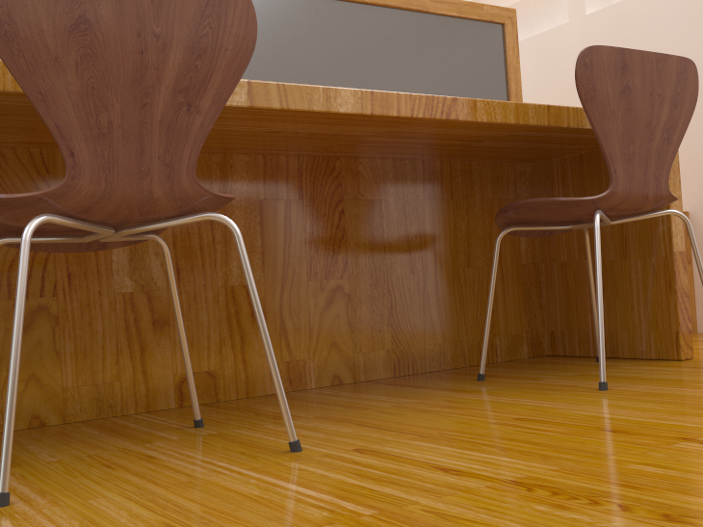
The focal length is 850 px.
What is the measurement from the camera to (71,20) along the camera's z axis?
1111 millimetres

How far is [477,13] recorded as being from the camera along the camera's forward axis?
2.45 m

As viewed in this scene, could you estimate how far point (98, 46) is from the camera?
1.13m

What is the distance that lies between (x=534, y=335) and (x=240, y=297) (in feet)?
3.06

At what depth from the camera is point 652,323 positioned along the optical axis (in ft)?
7.05

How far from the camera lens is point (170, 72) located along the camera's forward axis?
1188mm

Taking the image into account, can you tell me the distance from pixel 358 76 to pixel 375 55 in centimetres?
8

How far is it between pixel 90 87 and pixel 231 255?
841mm

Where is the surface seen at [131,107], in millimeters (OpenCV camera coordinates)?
(-299, -212, 1163)

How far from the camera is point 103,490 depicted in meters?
1.07

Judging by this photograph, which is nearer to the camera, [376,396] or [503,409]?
[503,409]

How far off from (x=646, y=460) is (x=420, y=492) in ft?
0.97

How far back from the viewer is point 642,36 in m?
3.05

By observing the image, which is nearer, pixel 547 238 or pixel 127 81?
pixel 127 81

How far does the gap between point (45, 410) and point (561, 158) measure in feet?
4.91

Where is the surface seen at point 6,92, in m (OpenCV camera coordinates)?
(-0.51, -0.25, 1.27)

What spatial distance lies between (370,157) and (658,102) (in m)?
0.69

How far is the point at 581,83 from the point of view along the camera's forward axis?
171cm

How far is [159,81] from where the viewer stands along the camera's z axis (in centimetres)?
118

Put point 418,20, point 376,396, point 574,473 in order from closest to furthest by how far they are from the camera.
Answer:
point 574,473 → point 376,396 → point 418,20

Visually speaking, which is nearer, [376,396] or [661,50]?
[376,396]

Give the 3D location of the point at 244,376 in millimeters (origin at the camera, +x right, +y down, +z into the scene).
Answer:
(-244, 257, 1939)

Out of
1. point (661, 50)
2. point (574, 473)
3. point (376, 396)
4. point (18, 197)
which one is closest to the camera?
point (574, 473)
